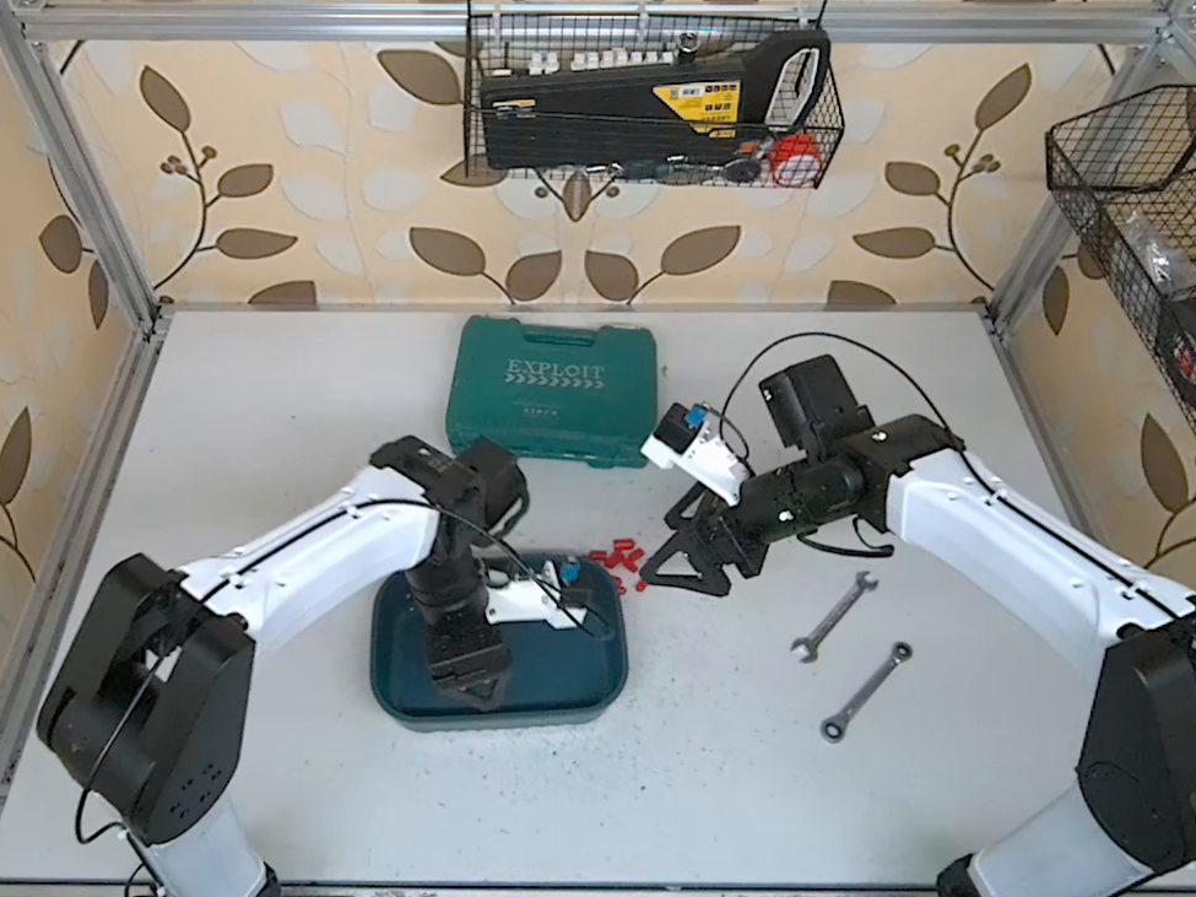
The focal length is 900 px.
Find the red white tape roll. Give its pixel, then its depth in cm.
(796, 157), 87.5 cm
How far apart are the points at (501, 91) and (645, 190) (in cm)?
33.7
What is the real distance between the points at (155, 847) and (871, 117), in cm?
98.8
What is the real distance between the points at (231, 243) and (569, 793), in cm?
79.1
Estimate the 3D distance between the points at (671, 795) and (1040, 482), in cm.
59.0
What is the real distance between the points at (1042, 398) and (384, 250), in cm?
89.5
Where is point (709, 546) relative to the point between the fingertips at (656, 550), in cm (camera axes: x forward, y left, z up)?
-8.9, -3.0, 1.8
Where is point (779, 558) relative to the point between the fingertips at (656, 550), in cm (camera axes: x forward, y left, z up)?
-7.3, -9.2, 0.5
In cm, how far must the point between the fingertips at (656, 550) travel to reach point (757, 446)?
14.7
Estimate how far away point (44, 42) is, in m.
0.963
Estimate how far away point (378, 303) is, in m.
1.267
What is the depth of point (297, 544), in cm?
54.0
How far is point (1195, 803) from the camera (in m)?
0.450
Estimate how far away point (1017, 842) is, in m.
0.603
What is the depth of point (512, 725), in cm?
86.6
